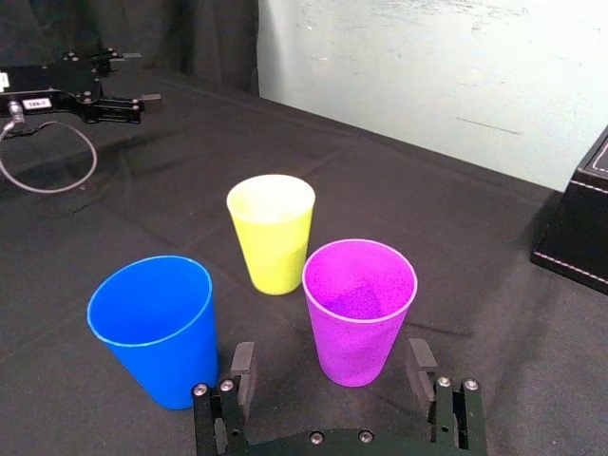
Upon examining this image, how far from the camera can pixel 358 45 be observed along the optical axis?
801 mm

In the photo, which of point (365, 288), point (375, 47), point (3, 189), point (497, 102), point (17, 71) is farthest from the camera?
point (375, 47)

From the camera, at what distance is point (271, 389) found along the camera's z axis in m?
0.244

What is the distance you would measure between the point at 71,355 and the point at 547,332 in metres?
0.349

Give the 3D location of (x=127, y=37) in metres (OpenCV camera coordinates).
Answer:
(-0.385, -0.421, 0.793)

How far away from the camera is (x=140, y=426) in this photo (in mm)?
225

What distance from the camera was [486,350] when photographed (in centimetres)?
26.7

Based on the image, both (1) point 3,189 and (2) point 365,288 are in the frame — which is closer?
(2) point 365,288

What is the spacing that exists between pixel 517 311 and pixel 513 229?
11.4cm

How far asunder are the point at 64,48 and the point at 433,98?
0.732 meters

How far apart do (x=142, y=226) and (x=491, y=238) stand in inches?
13.80

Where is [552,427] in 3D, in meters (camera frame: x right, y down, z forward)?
(0.148, 0.117, 0.224)

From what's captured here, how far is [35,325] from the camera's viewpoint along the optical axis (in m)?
0.285

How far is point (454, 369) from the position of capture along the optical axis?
25.5 centimetres

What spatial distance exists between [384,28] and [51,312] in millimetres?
746

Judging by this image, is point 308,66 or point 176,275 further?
point 308,66

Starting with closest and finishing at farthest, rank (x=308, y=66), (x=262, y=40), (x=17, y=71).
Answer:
(x=17, y=71) → (x=308, y=66) → (x=262, y=40)

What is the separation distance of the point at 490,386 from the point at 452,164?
0.309 metres

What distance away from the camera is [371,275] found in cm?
24.5

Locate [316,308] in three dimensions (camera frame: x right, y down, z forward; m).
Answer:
(0.005, 0.039, 0.196)

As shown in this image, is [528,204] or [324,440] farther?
[528,204]

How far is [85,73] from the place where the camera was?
0.374m

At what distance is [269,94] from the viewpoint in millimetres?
1066
